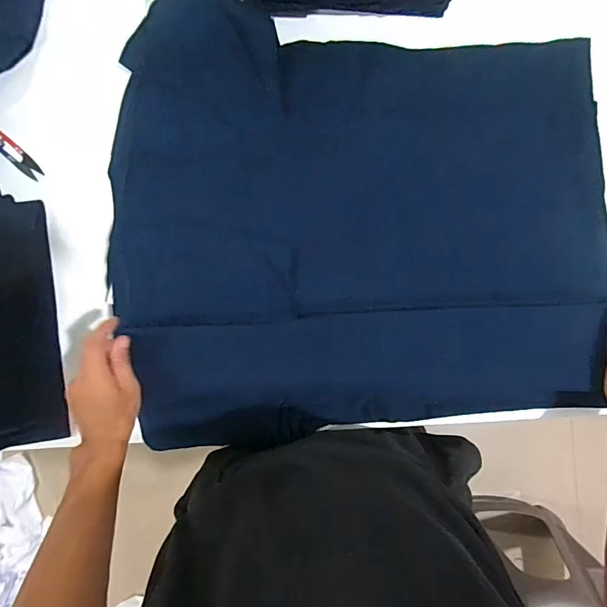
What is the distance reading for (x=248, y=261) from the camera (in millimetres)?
562

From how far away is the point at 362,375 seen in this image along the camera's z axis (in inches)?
21.79

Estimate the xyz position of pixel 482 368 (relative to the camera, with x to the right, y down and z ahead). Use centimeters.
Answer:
(25.4, 9.1, 54.2)

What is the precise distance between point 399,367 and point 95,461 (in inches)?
15.34

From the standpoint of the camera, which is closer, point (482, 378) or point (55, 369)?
point (482, 378)

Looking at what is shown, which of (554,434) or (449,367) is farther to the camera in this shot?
(554,434)

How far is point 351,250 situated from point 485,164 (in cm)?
23.0

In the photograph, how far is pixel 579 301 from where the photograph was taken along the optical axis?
19.94 inches

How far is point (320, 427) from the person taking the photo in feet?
1.788

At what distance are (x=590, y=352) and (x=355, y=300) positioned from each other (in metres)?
0.318

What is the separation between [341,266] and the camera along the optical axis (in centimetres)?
56.4

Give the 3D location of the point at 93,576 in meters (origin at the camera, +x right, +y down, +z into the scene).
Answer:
(-0.198, 0.260, 0.386)

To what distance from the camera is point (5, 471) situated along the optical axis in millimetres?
1502

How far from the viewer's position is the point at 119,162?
57.8 cm

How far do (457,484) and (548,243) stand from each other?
0.350 meters

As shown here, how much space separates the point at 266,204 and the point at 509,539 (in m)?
1.482

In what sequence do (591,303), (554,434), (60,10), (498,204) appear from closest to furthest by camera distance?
(591,303)
(498,204)
(60,10)
(554,434)

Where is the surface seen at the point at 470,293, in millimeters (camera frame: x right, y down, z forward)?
(245, -15, 562)

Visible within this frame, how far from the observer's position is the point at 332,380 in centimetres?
55.3

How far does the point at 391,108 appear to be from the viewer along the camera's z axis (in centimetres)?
56.9

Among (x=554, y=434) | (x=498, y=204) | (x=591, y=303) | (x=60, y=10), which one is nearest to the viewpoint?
(x=591, y=303)

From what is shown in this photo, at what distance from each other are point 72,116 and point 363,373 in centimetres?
58.6

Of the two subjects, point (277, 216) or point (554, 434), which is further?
point (554, 434)
